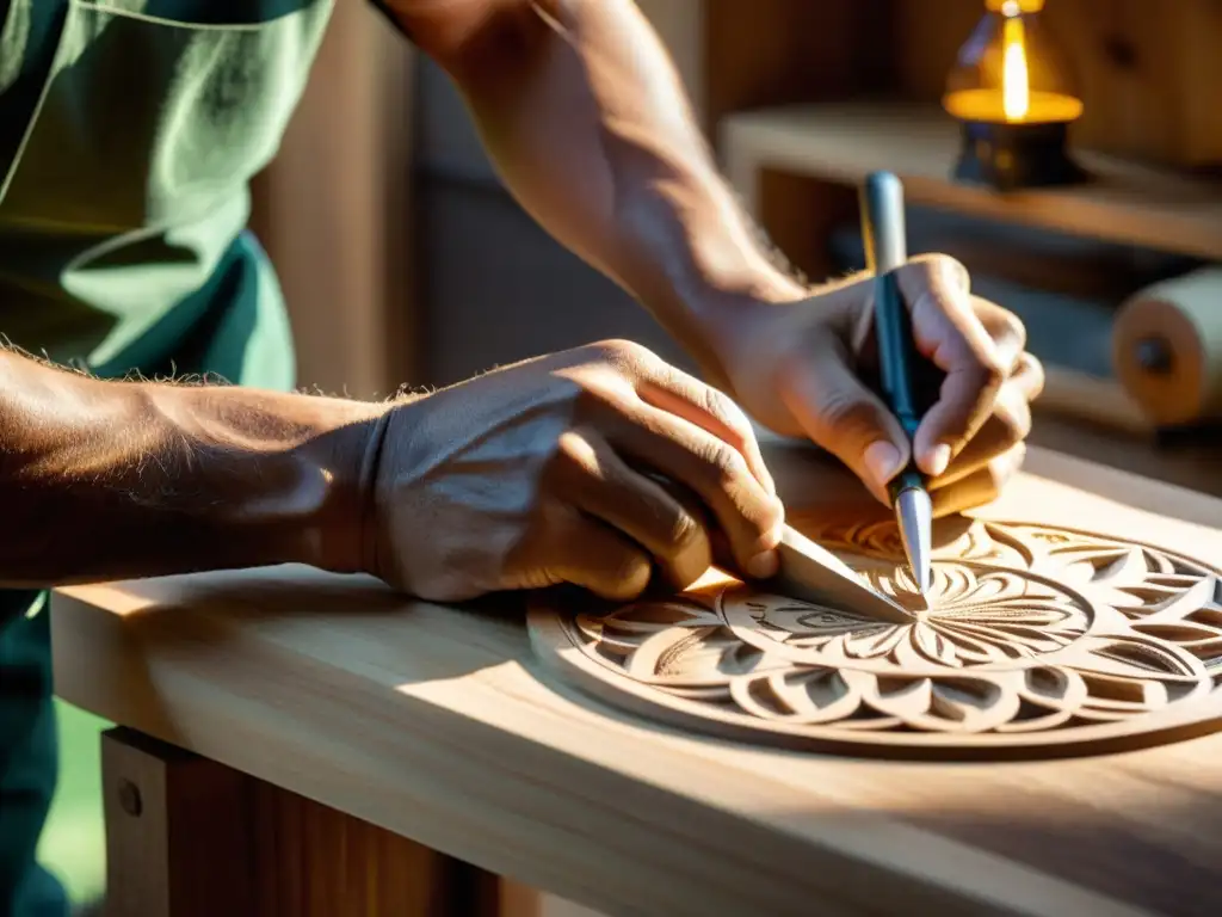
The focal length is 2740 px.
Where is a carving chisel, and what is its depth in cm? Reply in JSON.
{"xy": [898, 359], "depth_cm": 93.2}
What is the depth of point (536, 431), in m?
0.841
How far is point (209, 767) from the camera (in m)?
0.860
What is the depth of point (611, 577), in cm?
83.8
